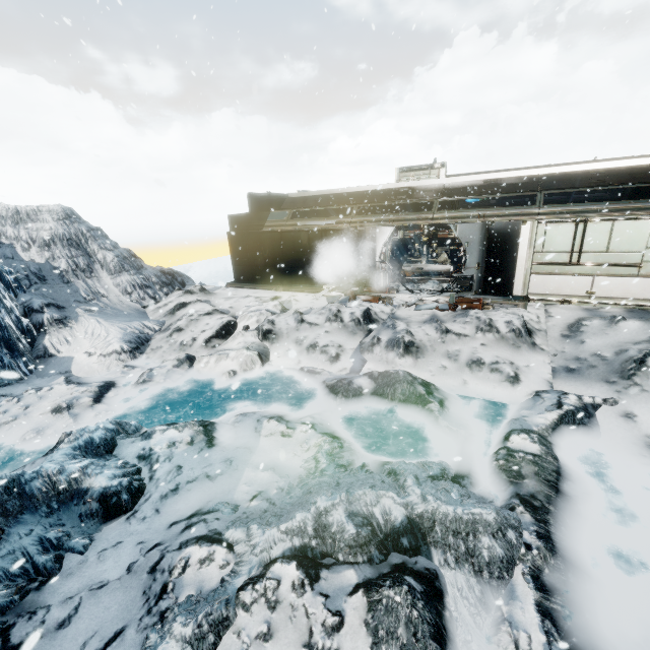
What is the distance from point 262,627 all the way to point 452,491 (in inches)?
123

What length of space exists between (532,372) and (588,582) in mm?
5251

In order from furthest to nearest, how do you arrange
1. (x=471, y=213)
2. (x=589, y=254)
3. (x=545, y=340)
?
(x=471, y=213)
(x=589, y=254)
(x=545, y=340)

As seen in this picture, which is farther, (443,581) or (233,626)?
(443,581)

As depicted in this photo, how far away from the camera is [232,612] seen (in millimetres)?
3793

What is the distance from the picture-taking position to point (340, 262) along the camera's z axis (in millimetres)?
15117

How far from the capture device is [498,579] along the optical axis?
13.6 ft

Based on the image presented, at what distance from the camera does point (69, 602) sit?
413cm

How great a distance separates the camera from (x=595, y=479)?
5.79 meters

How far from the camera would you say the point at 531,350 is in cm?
930

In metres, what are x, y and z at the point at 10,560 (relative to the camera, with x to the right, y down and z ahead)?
(-4.31, 3.22, 4.45)

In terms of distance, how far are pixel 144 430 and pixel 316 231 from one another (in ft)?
35.7

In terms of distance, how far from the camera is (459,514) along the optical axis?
464cm

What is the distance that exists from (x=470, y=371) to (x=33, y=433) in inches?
438

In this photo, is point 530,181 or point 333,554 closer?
point 333,554

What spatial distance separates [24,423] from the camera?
27.1 ft

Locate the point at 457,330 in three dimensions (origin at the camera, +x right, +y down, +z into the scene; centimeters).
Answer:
(405, 17, 993)

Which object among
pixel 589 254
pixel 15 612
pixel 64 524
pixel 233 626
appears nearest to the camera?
pixel 233 626

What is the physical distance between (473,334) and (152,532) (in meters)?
9.09

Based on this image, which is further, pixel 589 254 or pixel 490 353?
pixel 589 254

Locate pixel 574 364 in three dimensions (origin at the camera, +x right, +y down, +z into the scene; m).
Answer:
(6.61, 1.04, 8.61)

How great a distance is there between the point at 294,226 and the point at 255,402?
10.0 meters

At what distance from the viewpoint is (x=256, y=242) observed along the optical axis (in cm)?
1705
